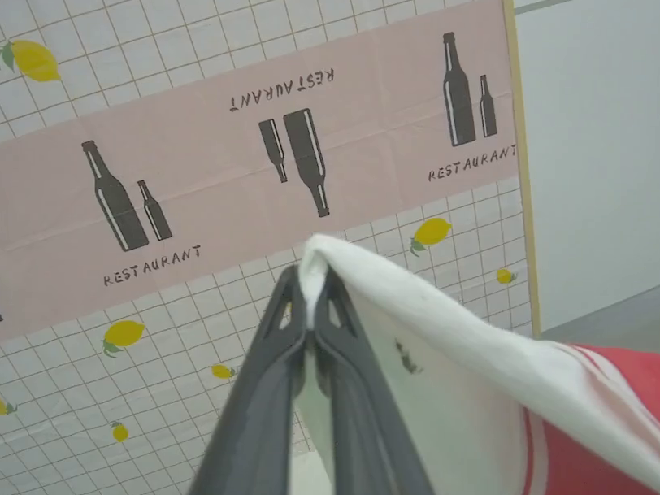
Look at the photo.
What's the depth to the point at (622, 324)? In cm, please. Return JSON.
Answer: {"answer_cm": 122.1}
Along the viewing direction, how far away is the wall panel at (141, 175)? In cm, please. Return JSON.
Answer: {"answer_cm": 60.7}
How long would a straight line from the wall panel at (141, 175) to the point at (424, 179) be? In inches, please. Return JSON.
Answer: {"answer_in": 19.1}
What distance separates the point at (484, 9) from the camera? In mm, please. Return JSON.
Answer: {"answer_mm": 662}
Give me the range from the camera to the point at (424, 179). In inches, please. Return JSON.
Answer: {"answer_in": 28.7}
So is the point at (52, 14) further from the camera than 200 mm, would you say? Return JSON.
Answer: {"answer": true}
